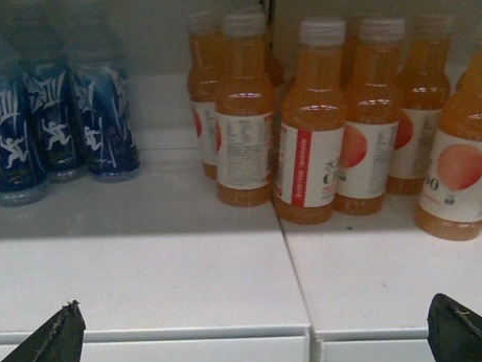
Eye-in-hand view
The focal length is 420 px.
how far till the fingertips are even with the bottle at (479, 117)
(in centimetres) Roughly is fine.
The bottle at (479, 117): 29 centimetres.
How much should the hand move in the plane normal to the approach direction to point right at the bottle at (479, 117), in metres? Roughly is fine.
Shift 0.23 metres to the right and 0.03 metres down.
